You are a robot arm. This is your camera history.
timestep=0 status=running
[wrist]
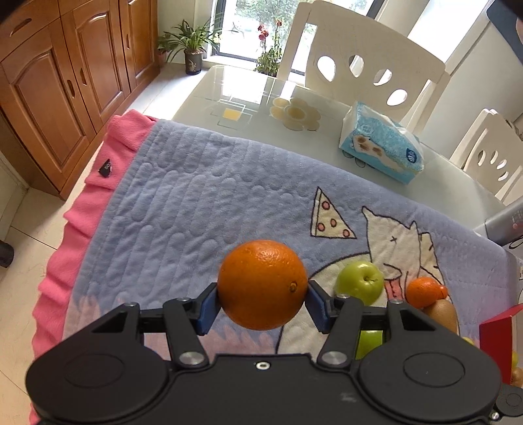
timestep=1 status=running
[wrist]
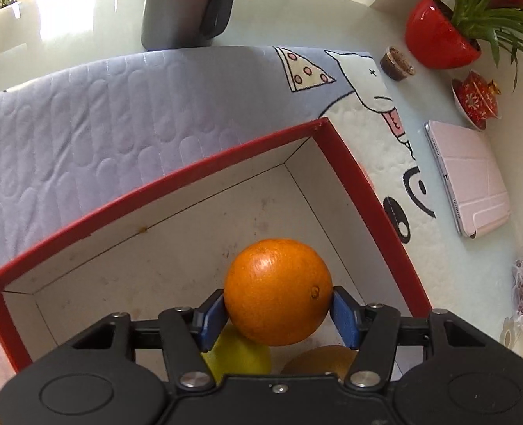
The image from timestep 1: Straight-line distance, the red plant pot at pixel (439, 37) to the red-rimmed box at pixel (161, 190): 0.51 m.
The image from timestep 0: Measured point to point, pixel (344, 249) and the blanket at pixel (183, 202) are 0.17 m apart.
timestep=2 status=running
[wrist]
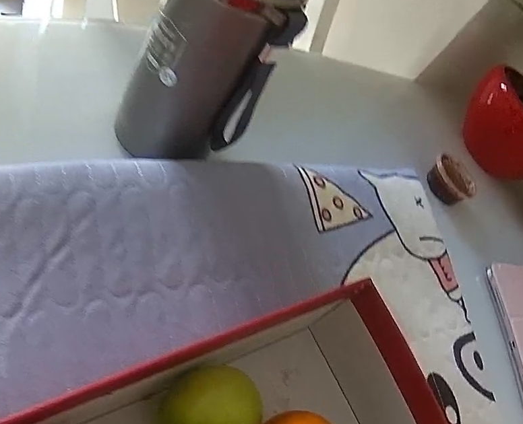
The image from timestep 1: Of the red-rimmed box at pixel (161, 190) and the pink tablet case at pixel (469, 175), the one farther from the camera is the pink tablet case.
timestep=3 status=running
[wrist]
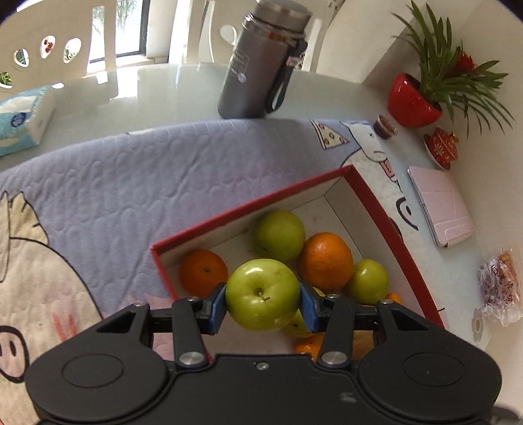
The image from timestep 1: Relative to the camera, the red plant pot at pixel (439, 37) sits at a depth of 0.37 m.
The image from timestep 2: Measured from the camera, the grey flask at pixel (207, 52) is 0.28 m away.
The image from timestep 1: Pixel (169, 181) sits 0.13 m from the camera.
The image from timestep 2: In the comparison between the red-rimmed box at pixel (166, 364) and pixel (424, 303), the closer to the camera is the red-rimmed box at pixel (166, 364).
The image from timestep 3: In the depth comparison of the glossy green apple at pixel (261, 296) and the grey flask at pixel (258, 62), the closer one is the glossy green apple.
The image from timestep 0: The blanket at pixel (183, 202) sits 0.22 m from the camera.
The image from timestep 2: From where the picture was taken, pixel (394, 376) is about 0.27 m away.
